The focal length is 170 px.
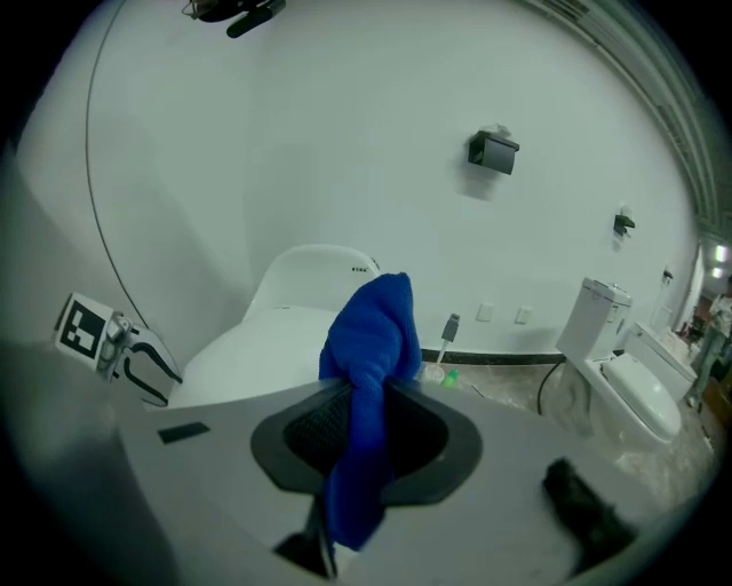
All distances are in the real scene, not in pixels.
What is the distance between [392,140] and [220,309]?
1084mm

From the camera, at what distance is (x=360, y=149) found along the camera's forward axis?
59.0 cm

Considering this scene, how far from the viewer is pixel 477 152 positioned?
1.631ft

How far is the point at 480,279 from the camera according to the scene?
73.1 cm

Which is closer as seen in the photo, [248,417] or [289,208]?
[248,417]

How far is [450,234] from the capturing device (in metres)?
0.678

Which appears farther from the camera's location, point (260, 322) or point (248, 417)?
point (260, 322)

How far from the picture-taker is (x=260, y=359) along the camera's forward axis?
31.5 cm

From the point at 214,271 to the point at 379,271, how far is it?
753 millimetres

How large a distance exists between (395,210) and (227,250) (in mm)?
810

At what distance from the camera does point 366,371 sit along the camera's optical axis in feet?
0.316

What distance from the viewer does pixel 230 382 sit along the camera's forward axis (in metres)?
0.265

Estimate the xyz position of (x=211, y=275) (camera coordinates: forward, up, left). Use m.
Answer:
(0.622, 0.075, 0.711)

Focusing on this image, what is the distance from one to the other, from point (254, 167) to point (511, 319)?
1.555 m

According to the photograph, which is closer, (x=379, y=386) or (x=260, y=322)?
(x=379, y=386)

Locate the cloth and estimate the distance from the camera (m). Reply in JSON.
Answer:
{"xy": [372, 333], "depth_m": 0.108}

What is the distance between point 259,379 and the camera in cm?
27.9

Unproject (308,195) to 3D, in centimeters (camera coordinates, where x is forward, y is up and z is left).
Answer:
(68.7, 43.0, 26.5)
